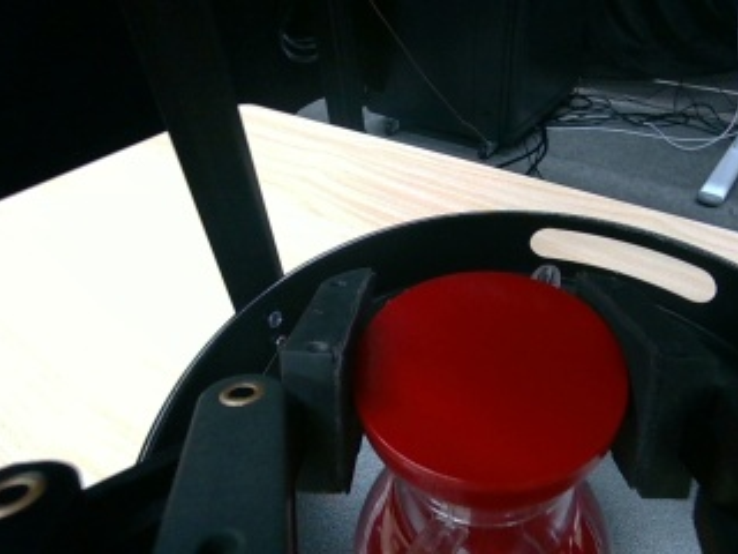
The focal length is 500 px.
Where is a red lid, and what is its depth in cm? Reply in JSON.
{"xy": [492, 386], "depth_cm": 7.3}
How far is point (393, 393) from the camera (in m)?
0.072
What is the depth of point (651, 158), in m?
1.684
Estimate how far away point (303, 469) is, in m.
0.074
